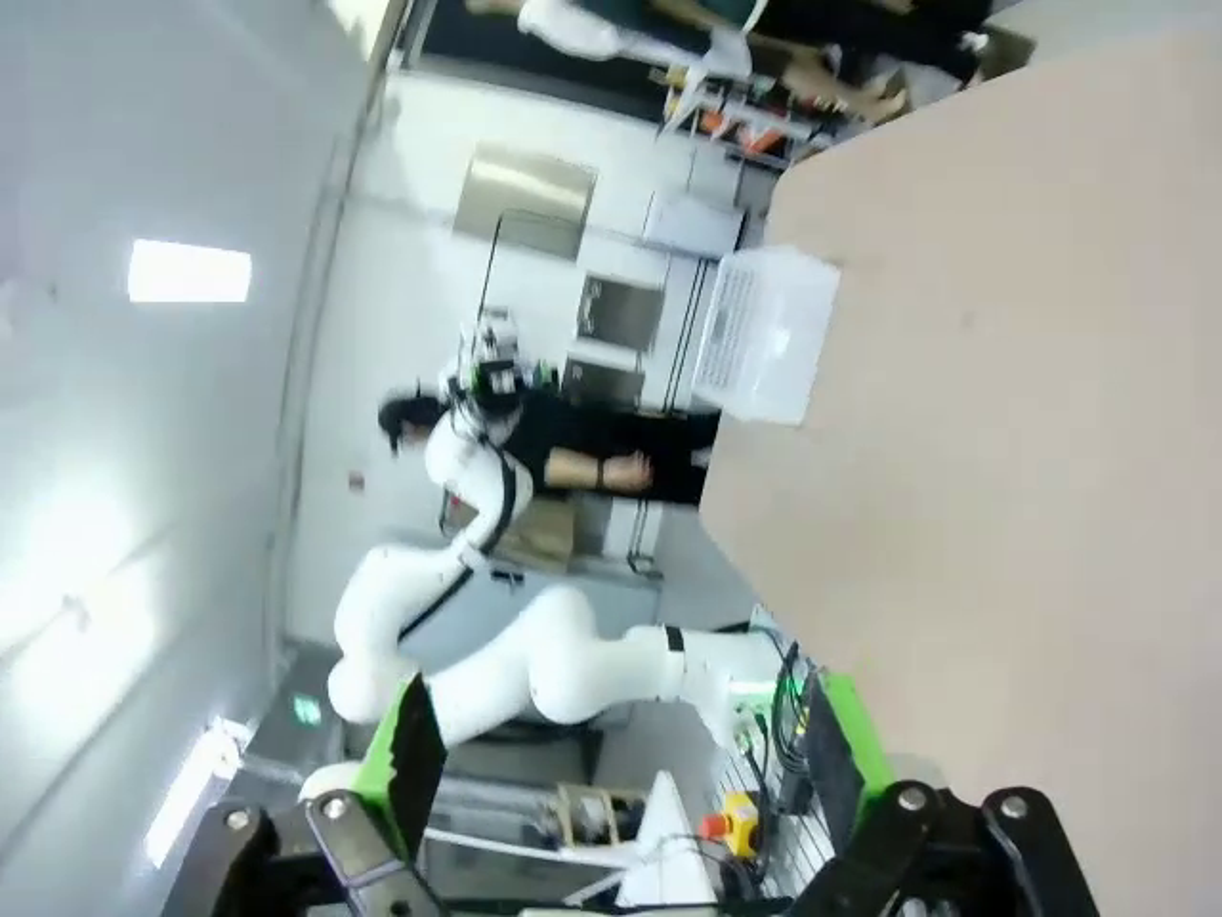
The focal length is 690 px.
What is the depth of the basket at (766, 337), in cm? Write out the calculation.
True size ≈ 20.4 cm
Opposite edges: (744, 418), (784, 247)
Size in pixels = √((784 - 744)² + (418 - 247)²) = 176 px
Depth = focal length · true size / size in pixels = 690 · 20.4 / 176 = 80.0 cm
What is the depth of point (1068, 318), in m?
0.400
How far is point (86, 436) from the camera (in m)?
1.739
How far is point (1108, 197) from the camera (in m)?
0.360
